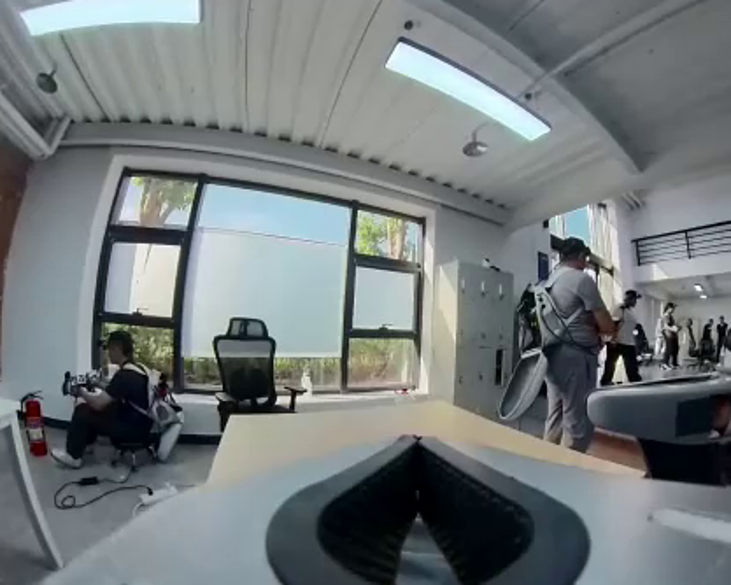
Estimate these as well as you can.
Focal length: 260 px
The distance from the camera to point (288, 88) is 5.8 feet.
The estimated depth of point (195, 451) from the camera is 6.2 feet.
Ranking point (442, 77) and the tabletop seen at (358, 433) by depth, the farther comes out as point (442, 77).
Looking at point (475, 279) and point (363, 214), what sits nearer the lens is point (475, 279).
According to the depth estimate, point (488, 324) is 8.4 feet from the camera.
